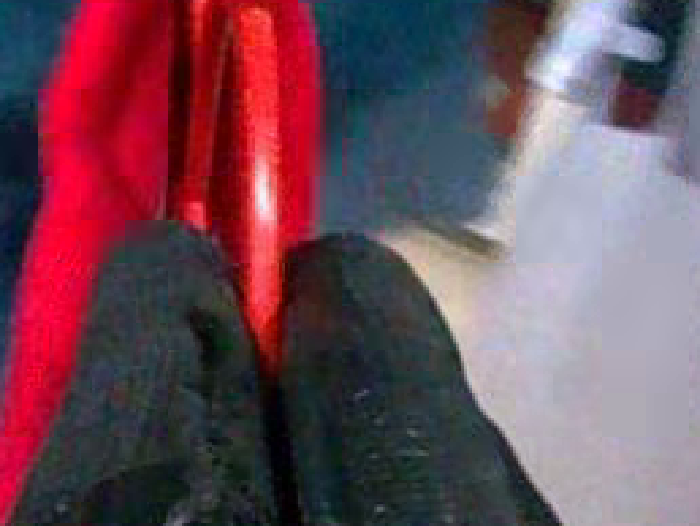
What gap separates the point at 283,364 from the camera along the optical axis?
0.078m

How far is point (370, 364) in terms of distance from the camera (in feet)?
0.238

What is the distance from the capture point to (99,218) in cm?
13.0

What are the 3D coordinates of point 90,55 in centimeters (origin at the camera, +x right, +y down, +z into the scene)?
(-3.3, -2.7, 13.6)

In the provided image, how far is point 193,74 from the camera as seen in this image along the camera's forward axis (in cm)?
13.4

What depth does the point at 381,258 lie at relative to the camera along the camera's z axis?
0.280 feet

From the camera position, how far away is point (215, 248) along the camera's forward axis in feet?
0.277

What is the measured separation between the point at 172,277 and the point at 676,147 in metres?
0.346

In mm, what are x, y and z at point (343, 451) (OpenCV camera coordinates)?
(-1, 11, 68)

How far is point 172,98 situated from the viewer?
0.456 feet

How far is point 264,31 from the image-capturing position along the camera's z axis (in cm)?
10.7

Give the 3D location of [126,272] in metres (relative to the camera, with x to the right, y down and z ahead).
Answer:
(-0.016, 0.001, 0.078)

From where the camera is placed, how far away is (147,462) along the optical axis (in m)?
0.062
